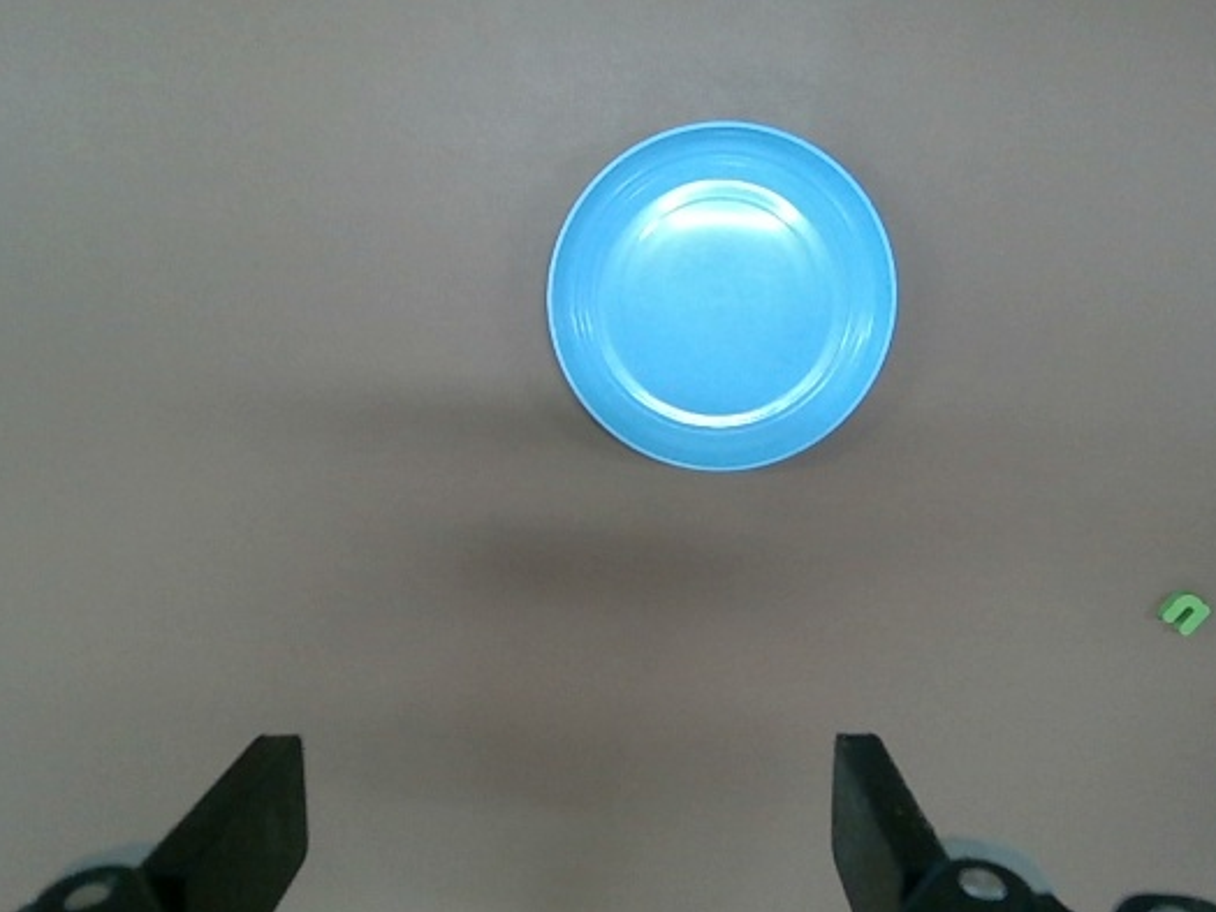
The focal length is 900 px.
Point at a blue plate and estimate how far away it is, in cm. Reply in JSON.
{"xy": [721, 276], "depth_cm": 52.6}
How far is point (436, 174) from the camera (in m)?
0.521
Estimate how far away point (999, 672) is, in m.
0.579
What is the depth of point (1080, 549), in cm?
56.3
